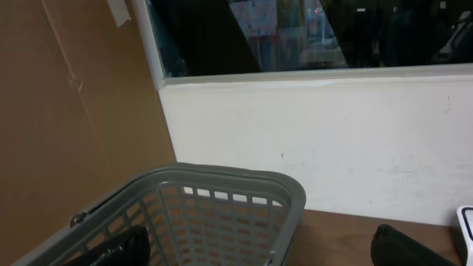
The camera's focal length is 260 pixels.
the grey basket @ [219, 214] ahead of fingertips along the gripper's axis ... 27.7 cm
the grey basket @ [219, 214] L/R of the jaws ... Left
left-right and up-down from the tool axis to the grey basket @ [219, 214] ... Left 6.8 cm, down 22.8 cm
